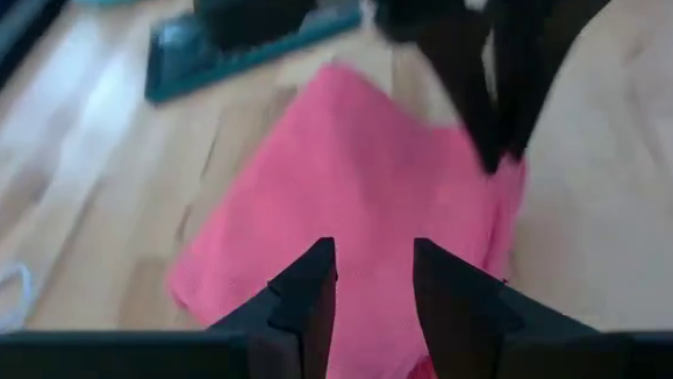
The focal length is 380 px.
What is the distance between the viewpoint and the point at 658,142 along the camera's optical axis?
19.0 centimetres

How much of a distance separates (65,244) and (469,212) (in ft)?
0.86

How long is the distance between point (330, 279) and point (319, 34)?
26.7 centimetres

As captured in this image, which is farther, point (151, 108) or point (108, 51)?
point (108, 51)

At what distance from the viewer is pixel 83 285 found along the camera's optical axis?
23.4 centimetres

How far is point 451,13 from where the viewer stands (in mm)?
118

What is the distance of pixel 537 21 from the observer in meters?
0.12

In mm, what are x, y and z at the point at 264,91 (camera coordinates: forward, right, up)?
(290, -55, 75)

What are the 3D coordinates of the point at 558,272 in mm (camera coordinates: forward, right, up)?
(169, 102, -38)

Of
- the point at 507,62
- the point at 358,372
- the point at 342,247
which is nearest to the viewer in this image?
the point at 507,62

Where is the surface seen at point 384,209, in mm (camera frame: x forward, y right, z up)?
(195, 25, -11)

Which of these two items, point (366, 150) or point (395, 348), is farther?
point (366, 150)

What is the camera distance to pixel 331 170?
213mm

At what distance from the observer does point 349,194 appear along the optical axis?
0.666 feet

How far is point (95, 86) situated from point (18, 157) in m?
0.09

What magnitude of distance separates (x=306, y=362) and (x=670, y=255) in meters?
0.18

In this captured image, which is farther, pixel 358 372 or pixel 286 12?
pixel 358 372

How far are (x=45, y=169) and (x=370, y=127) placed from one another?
0.887ft

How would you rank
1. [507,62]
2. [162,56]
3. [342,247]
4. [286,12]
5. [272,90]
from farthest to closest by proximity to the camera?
[162,56] → [272,90] → [342,247] → [507,62] → [286,12]

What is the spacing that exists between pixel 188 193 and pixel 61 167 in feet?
0.44

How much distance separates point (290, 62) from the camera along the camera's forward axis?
30.1 centimetres

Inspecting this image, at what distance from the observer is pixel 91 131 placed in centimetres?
31.9

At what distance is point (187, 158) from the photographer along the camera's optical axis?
0.27 meters
